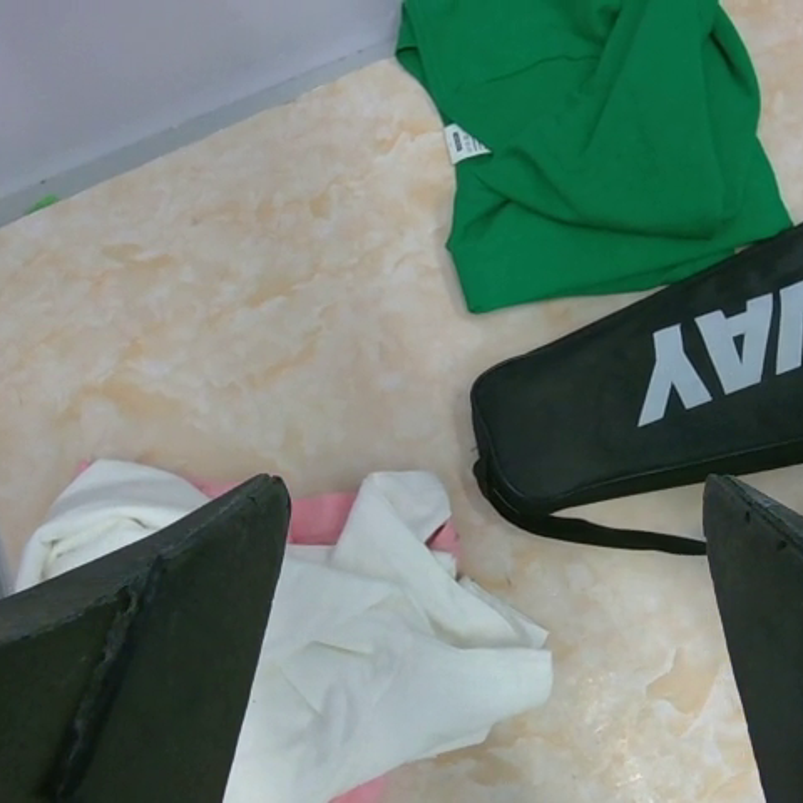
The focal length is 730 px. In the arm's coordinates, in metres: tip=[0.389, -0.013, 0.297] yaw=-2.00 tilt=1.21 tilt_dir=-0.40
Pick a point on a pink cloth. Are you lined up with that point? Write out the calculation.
Pink cloth: pixel (320, 511)
Going straight down, the gripper lands at: (528, 598)
Offset right in the picture: about -0.118 m
Offset up in the picture: about 0.047 m
Picture right, in the arm's axes = (cos(yaw), sin(yaw)) = (cos(-2.00), sin(-2.00)) = (-0.416, -0.909)
Picture up, in the arm's axes = (-sin(yaw), cos(yaw)) = (0.909, -0.416)
Move = offset right * picture right + offset up * picture up = -0.118 * (-0.416, -0.909) + 0.047 * (0.909, -0.416) = (0.092, 0.088) m
Target = tip + move = (0.389, -0.013) + (0.092, 0.088) = (0.481, 0.075) m
Distance to move = sqrt(0.092^2 + 0.088^2) = 0.127 m
Lined up (within 0.02 m)? 0.127 >= 0.02, so no
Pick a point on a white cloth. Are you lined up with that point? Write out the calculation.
White cloth: pixel (404, 659)
Going straight down, the gripper lands at: (528, 598)
Offset right in the picture: about -0.061 m
Offset up in the picture: about -0.033 m
Picture right, in the arm's axes = (cos(yaw), sin(yaw)) = (cos(-2.00), sin(-2.00)) = (-0.416, -0.909)
Picture up, in the arm's axes = (-sin(yaw), cos(yaw)) = (0.909, -0.416)
Move = offset right * picture right + offset up * picture up = -0.061 * (-0.416, -0.909) + (-0.033) * (0.909, -0.416) = (-0.005, 0.069) m
Target = tip + move = (0.389, -0.013) + (-0.005, 0.069) = (0.384, 0.056) m
Distance to move = sqrt((-0.005)^2 + 0.069^2) = 0.069 m
Lined up (within 0.02 m)? 0.069 >= 0.02, so no
